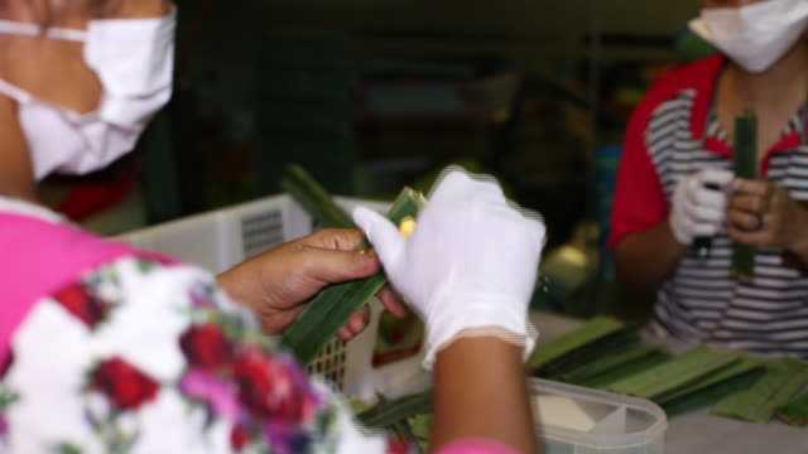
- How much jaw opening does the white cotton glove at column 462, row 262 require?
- 10.4 centimetres.
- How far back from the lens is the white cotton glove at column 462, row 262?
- 98.9 centimetres.
